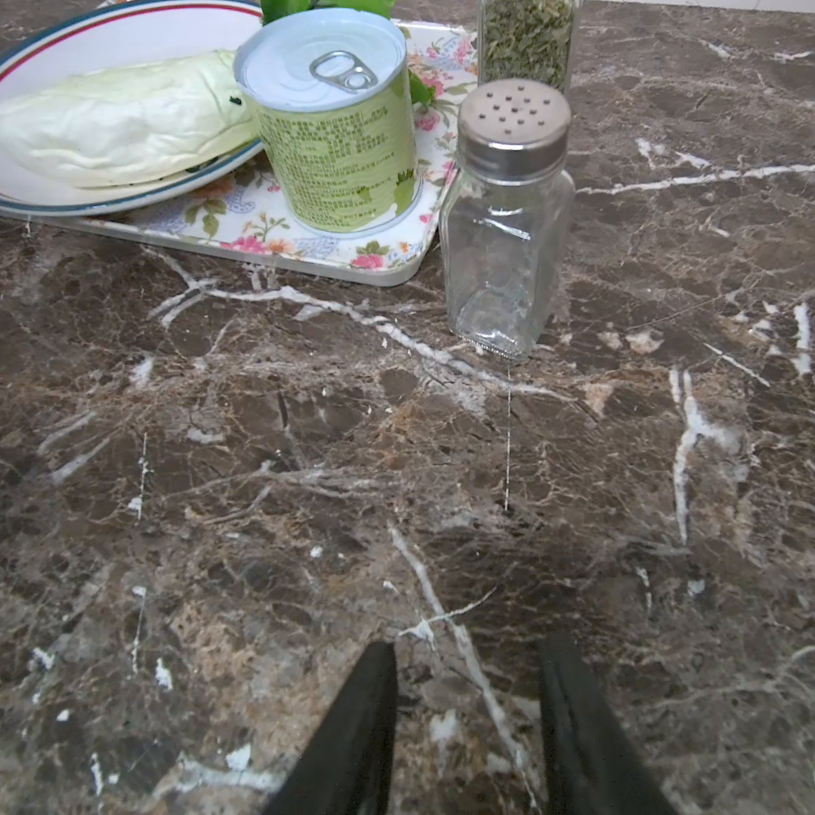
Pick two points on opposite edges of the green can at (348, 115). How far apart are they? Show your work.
True span ~ 6.7 cm
Edges: (266, 148), (408, 92)
Span in pixels = sqrt((408 - 266)**2 + (148 - 92)**2) = 153 px
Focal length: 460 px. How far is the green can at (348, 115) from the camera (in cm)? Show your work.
Distance from the camera = focal length * true span / span in pixels = 460 * 6.7 / 153 = 20.1 cm
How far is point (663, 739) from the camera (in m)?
0.137
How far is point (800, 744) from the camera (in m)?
0.136
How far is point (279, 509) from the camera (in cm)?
17.2
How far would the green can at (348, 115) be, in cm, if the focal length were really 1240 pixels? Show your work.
Distance from the camera = focal length * true span / span in pixels = 1240 * 6.7 / 153 = 54.3 cm
